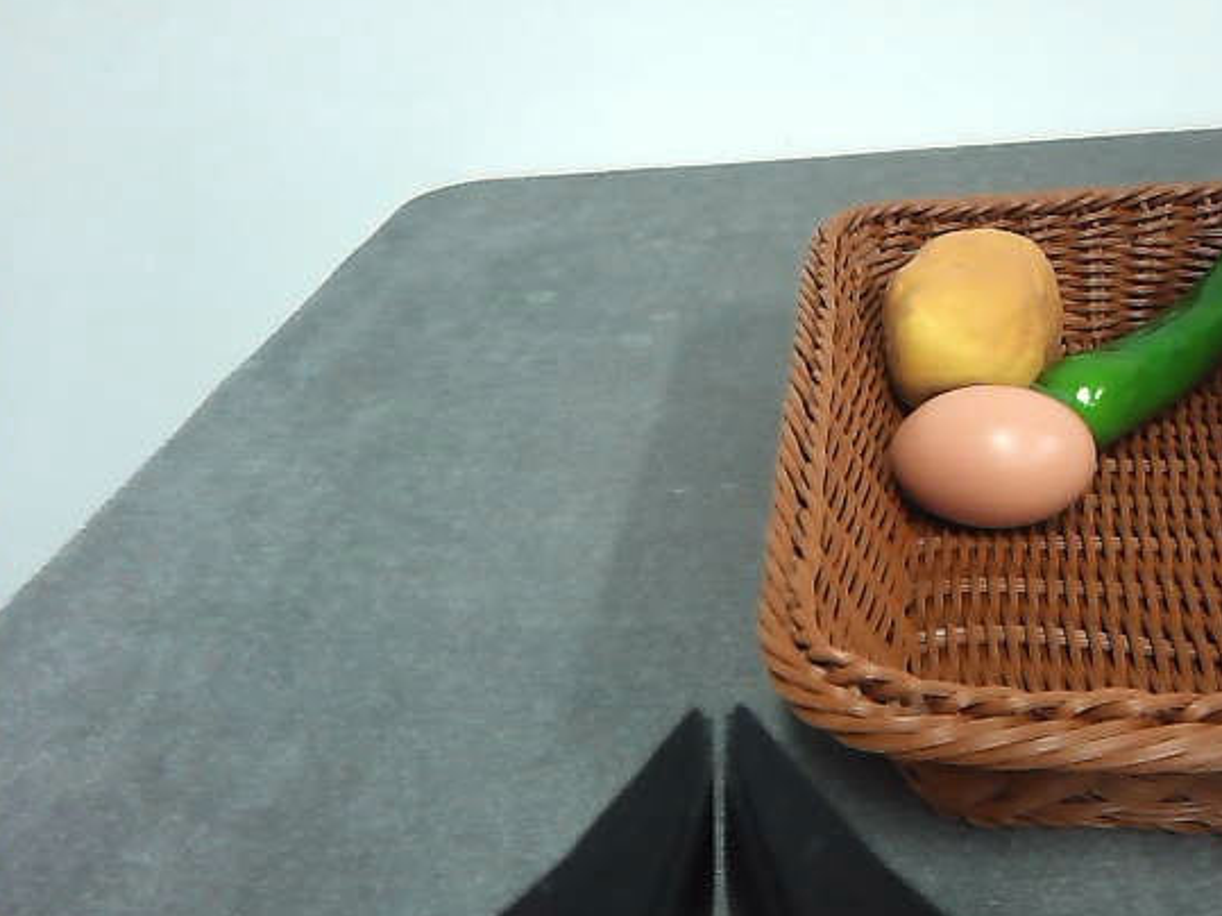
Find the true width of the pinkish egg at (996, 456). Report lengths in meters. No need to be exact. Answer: 0.04m wide.
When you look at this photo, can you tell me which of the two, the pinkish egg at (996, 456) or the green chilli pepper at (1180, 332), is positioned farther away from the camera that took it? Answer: The green chilli pepper sits farther back.
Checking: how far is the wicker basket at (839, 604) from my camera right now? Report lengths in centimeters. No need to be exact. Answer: 25cm.
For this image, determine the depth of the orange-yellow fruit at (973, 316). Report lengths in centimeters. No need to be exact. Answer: The depth is 34cm.
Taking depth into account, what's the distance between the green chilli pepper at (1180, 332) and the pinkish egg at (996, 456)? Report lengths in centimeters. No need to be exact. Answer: Estimated: 10cm.
